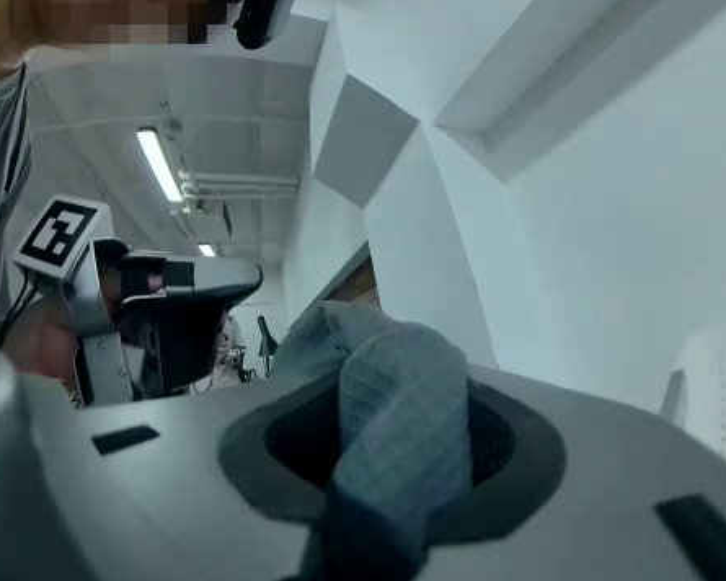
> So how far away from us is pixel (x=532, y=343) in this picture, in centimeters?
Roughly 38.1 cm.
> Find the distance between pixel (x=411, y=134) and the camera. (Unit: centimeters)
Roughly 47.5 cm.
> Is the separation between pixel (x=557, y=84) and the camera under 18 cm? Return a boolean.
False
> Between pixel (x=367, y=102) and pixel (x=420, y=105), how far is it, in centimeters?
Roughly 12.1 cm.
